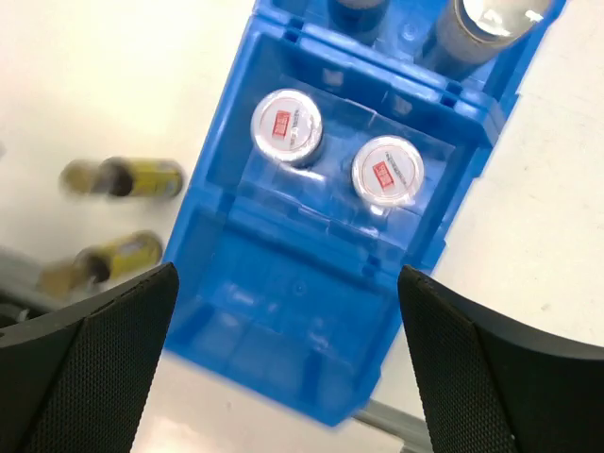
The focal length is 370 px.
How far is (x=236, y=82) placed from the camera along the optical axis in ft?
0.998

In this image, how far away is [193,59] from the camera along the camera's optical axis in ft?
1.355

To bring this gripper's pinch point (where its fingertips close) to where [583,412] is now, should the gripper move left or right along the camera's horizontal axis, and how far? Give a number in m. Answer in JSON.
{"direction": "right", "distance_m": 0.049}

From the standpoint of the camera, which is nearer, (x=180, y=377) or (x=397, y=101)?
(x=397, y=101)

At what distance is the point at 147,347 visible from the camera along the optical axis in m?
0.122

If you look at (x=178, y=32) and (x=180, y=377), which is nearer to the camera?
(x=178, y=32)

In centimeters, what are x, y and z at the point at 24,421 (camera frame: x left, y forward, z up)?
(5.2, 6.9, -3.6)

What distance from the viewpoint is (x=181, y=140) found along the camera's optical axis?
0.427 metres

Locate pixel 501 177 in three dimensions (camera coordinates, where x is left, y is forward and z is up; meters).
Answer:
(-0.216, 0.397, 0.059)

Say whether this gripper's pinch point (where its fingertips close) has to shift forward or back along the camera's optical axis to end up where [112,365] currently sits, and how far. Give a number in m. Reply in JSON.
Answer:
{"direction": "back", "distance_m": 0.050}

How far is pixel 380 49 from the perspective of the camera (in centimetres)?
39.0

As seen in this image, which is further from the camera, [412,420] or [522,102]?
[412,420]

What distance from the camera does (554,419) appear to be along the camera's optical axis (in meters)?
0.060

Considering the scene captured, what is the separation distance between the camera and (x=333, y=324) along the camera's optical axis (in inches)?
17.15

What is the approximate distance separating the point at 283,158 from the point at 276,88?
108 millimetres

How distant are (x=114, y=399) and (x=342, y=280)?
34.1 cm

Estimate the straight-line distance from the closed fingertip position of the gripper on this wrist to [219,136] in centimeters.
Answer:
20.0

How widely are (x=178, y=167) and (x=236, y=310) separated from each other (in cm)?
18.3

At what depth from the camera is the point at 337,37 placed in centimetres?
29.1

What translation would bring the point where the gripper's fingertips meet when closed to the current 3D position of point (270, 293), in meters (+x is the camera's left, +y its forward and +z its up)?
(0.031, 0.290, -0.057)

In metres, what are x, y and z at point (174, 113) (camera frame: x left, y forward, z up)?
(0.147, 0.423, 0.136)

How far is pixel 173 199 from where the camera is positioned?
0.438m

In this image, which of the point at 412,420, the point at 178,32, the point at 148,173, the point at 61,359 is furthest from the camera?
the point at 412,420

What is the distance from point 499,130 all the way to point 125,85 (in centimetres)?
40.1

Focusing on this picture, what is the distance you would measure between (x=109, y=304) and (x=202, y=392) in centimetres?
41.4

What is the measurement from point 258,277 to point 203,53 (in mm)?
262

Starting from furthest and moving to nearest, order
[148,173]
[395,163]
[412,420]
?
[412,420] > [148,173] > [395,163]
